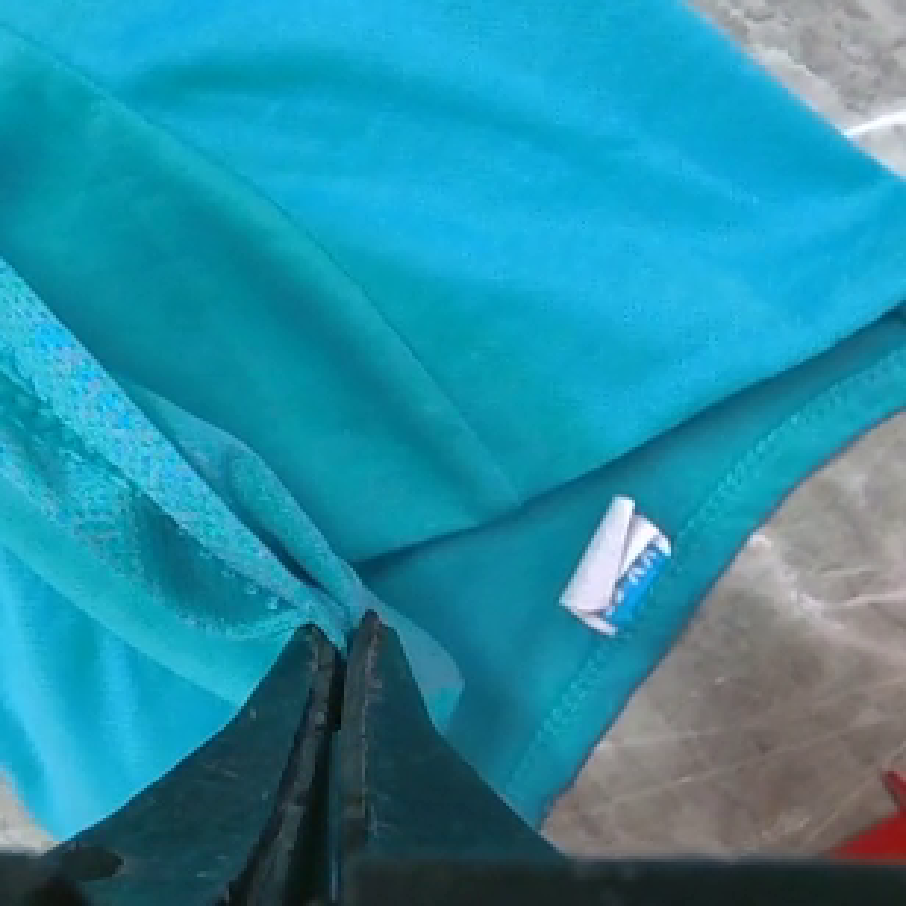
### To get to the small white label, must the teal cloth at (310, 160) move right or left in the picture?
right

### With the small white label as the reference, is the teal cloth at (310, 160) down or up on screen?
up

